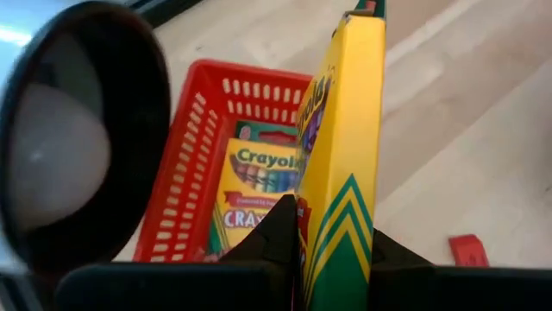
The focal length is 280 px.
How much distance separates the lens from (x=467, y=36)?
0.853 ft

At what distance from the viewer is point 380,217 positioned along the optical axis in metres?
0.215

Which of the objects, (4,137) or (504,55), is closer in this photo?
(4,137)

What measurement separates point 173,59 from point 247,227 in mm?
161

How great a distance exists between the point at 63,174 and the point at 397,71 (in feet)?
0.824

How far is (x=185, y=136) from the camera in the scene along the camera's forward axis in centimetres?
17.9

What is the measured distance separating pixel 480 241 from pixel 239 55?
24.7 cm

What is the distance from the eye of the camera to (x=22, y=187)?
98mm

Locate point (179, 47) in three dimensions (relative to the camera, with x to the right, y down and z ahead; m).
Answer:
(-0.089, -0.100, 0.250)

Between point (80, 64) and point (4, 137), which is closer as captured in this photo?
point (4, 137)

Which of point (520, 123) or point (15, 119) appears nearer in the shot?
point (15, 119)

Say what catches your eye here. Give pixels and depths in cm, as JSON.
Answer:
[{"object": "yellow crayon box", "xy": [340, 164], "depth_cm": 7.1}, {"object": "red basket", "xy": [186, 173], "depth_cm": 18.6}]

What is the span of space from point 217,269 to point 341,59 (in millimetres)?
63

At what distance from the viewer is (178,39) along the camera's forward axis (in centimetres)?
25.2

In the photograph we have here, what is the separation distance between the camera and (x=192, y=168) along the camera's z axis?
192mm

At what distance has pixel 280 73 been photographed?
0.575ft

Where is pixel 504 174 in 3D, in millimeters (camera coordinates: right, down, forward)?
(184, 14, 225)

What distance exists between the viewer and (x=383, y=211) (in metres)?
0.216
